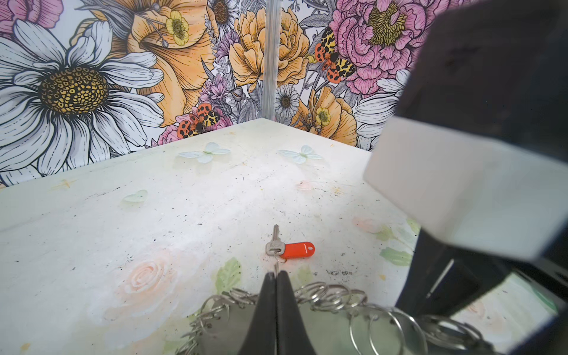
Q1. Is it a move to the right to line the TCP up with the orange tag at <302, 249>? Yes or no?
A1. yes

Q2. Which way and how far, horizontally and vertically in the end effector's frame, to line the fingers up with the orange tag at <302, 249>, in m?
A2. right by 0.04 meters / down by 0.12 meters

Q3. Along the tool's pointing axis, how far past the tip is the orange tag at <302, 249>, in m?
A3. 0.13 meters

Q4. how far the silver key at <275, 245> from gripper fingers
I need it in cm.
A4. 18 centimeters

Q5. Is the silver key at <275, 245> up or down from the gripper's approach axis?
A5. down

